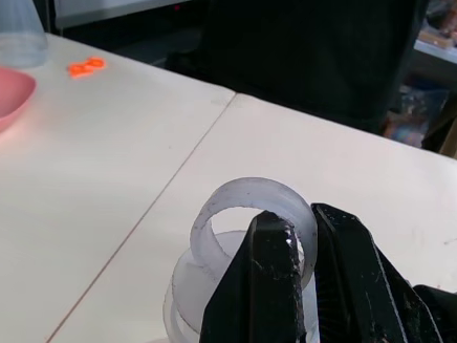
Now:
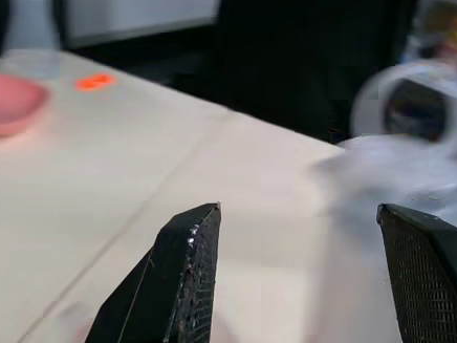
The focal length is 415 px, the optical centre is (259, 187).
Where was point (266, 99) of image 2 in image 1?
[273, 78]
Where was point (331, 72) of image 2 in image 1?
[343, 47]
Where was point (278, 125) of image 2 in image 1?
[287, 106]
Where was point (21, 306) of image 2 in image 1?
[15, 340]
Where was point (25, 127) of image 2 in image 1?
[12, 123]
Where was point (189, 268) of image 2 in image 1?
on the gripper
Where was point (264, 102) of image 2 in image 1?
[271, 82]
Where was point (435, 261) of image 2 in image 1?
on the gripper
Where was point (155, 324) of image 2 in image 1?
on the gripper
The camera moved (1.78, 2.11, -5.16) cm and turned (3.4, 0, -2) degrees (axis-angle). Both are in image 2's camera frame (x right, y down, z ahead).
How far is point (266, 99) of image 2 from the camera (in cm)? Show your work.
Match in image 1: (273, 78)
Lens distortion: small
With the camera's turn undone = (273, 78) rotated by (-3.4, 0, 2) degrees = (276, 104)
Parallax in x = 276 - 266 = 10 px
Pixels from centre = 276 - 259 = 17 px
Depth = (focal length * move right - pixels from centre * move ahead) / parallax = (415 * 1.78 - 17 * (-5.16)) / 10 = (738.7 - (-87.72)) / 10 = 826.42 / 10 = 82.6 cm
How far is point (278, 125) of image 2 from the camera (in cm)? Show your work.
Match in image 1: (287, 106)
Lens distortion: small
With the camera's turn undone = (287, 106) rotated by (-3.4, 0, 2) degrees = (289, 132)
Parallax in x = 289 - 278 = 11 px
Pixels from centre = 289 - 259 = 30 px
Depth = (focal length * move right - pixels from centre * move ahead) / parallax = (415 * 1.78 - 30 * (-5.16)) / 11 = (738.7 - (-154.8)) / 11 = 893.5 / 11 = 81.2 cm
